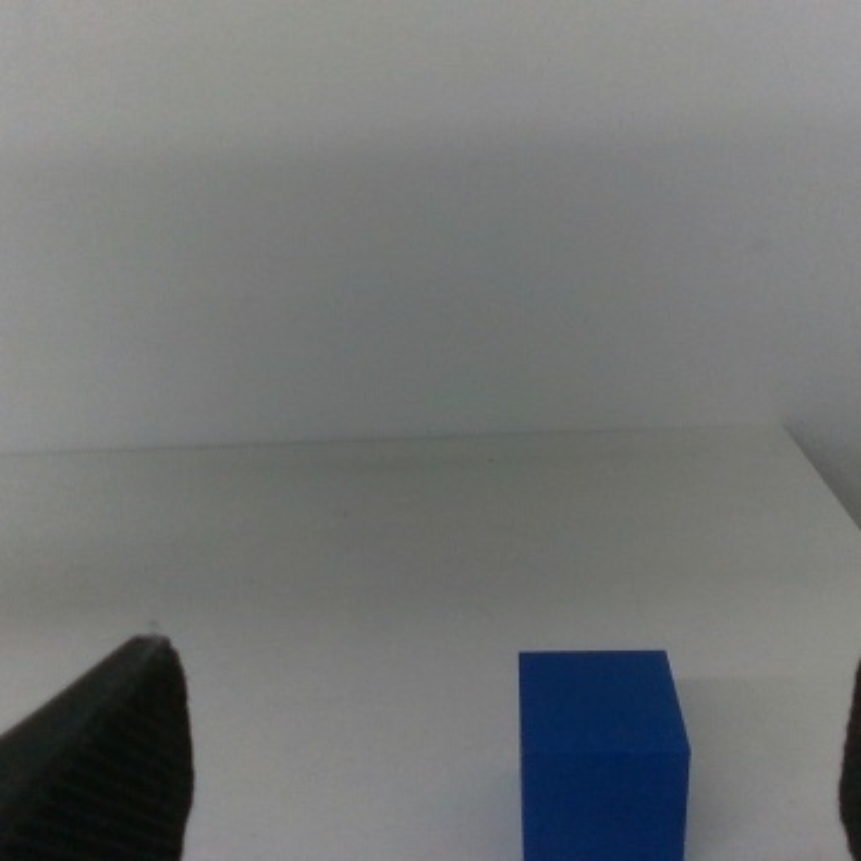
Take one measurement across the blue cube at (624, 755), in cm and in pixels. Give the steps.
Real size ~ 4.8 cm
Endpoints: (522, 755), (687, 755)
Apparent size = 687 - 522 = 165 px
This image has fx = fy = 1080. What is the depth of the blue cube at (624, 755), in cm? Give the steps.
Distance from the camera = focal length * real size / apparent size = 1080 * 4.8 / 165 = 31.4 cm
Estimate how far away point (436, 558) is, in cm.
53.0
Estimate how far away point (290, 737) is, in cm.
41.0
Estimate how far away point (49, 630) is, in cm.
48.5
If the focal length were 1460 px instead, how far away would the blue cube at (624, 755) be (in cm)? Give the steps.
Distance from the camera = focal length * real size / apparent size = 1460 * 4.8 / 165 = 42.5 cm
